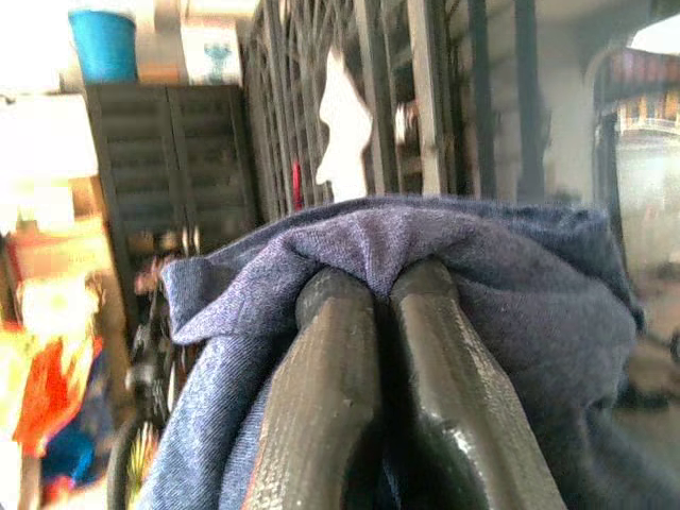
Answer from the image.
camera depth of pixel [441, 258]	3.6 in
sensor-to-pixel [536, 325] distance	3.7 in
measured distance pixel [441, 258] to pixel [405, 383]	1.4 in
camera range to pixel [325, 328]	2.7 in
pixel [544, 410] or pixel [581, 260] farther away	pixel [581, 260]
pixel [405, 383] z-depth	2.5 in
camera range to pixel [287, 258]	3.5 in
